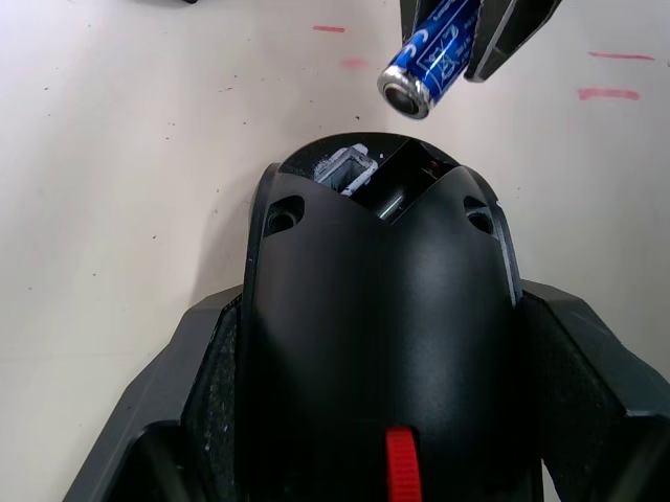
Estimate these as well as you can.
the spot at column 455, row 432/the spot at column 96, row 302 farther from lens: the spot at column 96, row 302
viewer distance to the spot at column 257, row 140: 133 mm
the spot at column 96, row 257 depth from viewpoint: 113 mm
dist the spot at column 176, row 104 to the spot at column 201, row 136: 18 mm
the spot at column 201, row 136 depth (from camera): 133 mm
the spot at column 316, row 108 depth value: 141 mm
